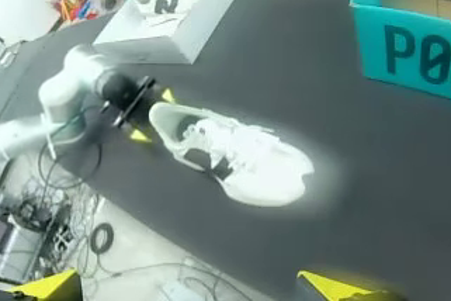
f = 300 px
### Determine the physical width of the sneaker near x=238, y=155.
Approximately 94 millimetres

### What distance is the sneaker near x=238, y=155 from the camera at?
Approximately 412 millimetres

